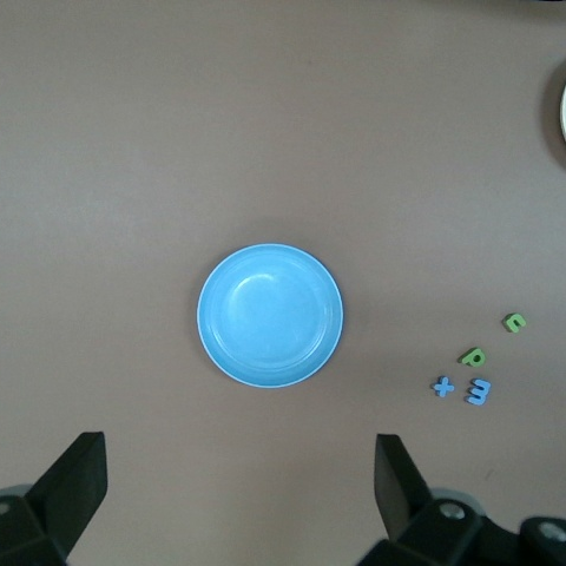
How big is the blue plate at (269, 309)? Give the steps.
Real span: about 20.1 cm
Opposite edges: (219, 366), (321, 264)
Apparent span = sqrt((321 - 219)^2 + (366 - 264)^2) = 144 px
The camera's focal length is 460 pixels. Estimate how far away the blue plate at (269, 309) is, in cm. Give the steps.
Depth = focal length * real span / apparent span = 460 * 20.1 / 144 = 64.2 cm
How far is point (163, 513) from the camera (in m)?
0.67
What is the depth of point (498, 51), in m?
0.64
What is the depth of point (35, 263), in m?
0.64
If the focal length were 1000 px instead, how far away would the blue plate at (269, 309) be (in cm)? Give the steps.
Depth = focal length * real span / apparent span = 1000 * 20.1 / 144 = 139.6 cm
